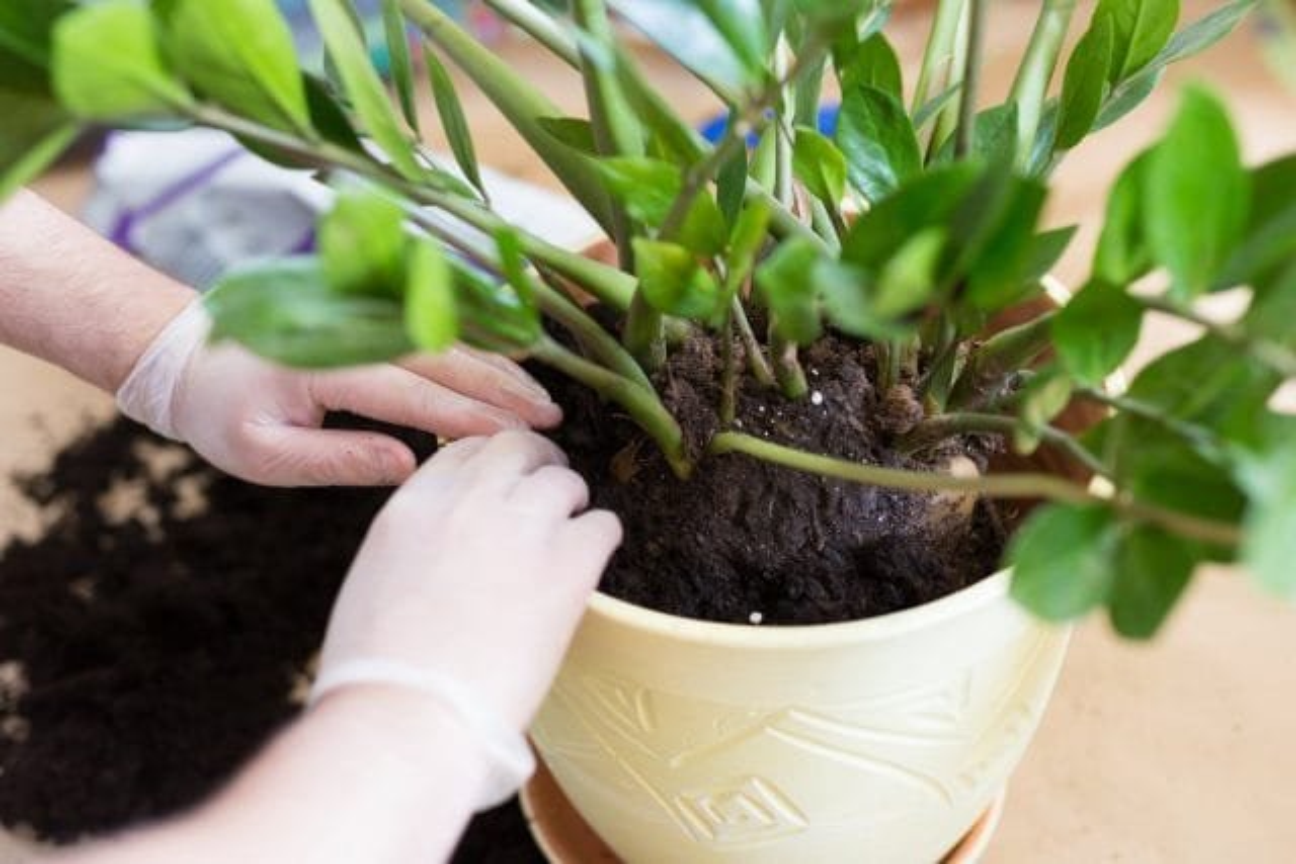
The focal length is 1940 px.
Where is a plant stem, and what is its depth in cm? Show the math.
Pixel: (975, 486)
Endpoints: (711, 442), (1238, 531)
Size in the image = √((1238 − 711)² + (531 − 442)²) = 534 px
Actual size ≈ 16.5 cm
Depth = focal length × actual size / size in the image = 1940 × 16.5 / 534 = 59.9 cm
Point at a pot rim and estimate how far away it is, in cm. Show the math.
Pixel: (802, 630)
Endpoints: (588, 610), (1005, 597)
Size in the image = √((1005 − 588)² + (610 − 597)²) = 417 px
Actual size ≈ 15.5 cm
Depth = focal length × actual size / size in the image = 1940 × 15.5 / 417 = 72.1 cm
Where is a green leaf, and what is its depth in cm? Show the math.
Pixel: (1195, 195)
Endpoints: (1189, 296), (1201, 90)
Size in the image = √((1201 − 1189)² + (296 − 90)²) = 206 px
Actual size ≈ 6.2 cm
Depth = focal length × actual size / size in the image = 1940 × 6.2 / 206 = 58.4 cm
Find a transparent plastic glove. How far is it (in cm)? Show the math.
Pixel: (296, 405)
Endpoints: (118, 401), (559, 413)
Size in the image = √((559 − 118)² + (413 − 401)²) = 441 px
Actual size ≈ 21.2 cm
Depth = focal length × actual size / size in the image = 1940 × 21.2 / 441 = 93.3 cm
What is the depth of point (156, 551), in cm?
116.9
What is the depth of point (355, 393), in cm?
92.0
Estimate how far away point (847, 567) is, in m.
0.809
